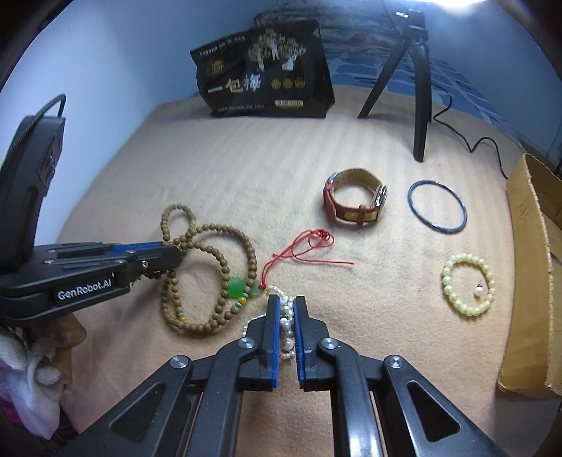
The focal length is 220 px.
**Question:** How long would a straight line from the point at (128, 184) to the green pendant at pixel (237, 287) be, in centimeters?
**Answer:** That's roughly 30.8 cm.

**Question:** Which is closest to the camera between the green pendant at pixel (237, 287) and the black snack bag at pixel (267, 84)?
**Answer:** Looks like the green pendant.

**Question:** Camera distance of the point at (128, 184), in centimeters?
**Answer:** 30.5 cm.

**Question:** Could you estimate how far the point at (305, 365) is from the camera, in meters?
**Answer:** It's 0.071 m away.

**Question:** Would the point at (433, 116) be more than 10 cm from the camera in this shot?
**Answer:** yes

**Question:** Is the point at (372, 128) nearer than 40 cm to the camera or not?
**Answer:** yes

